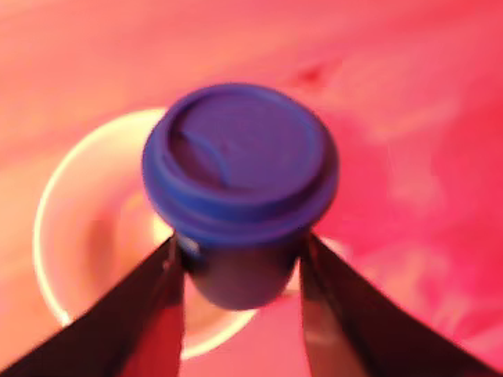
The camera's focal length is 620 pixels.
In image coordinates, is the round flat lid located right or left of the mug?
right
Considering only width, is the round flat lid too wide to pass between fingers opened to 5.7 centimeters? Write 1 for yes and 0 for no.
0
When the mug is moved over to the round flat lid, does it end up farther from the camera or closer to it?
closer
